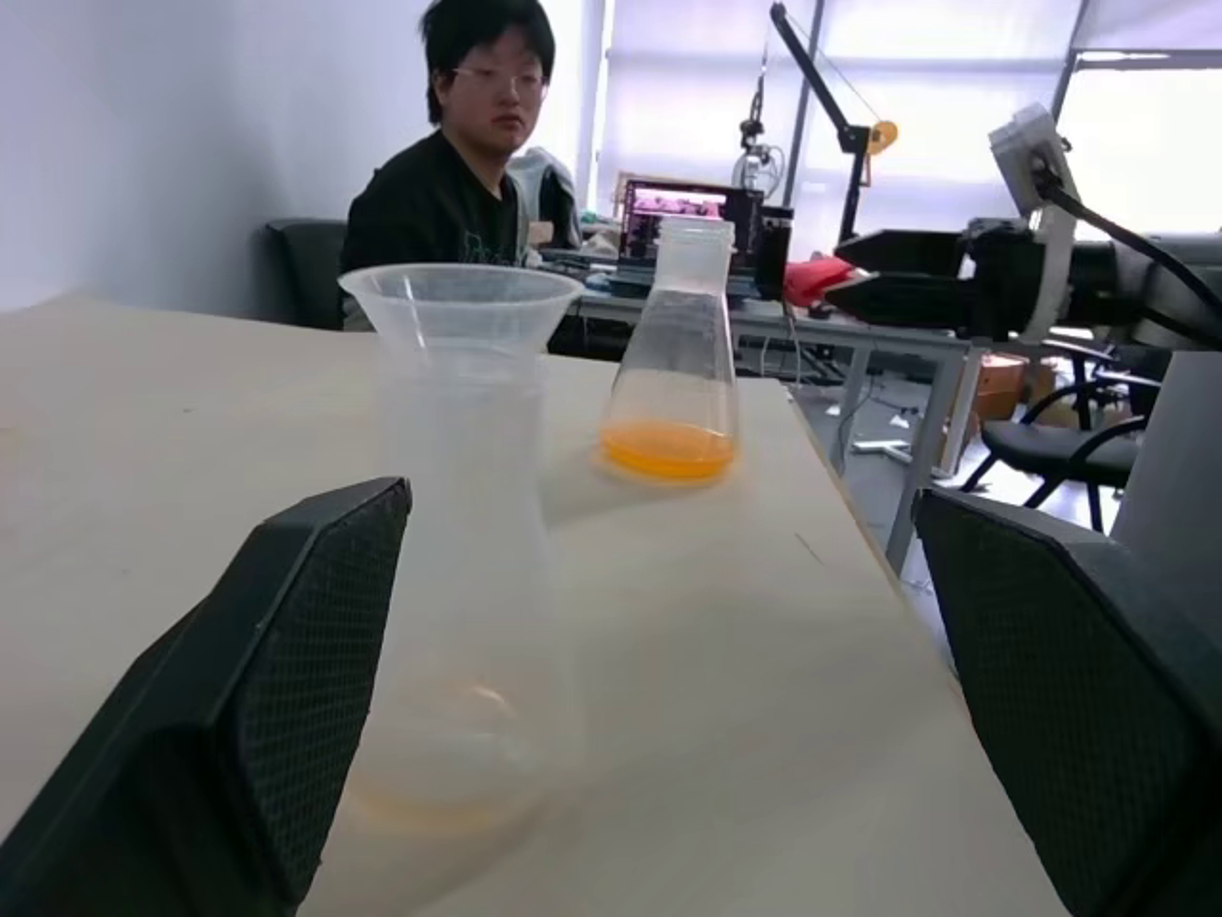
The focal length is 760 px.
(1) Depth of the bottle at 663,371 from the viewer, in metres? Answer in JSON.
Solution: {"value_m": 0.436}
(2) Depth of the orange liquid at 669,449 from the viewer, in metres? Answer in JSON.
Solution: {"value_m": 0.455}
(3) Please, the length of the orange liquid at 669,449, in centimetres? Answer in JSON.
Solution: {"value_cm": 8.1}
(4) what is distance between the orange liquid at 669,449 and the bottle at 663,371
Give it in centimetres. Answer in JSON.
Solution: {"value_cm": 4.9}
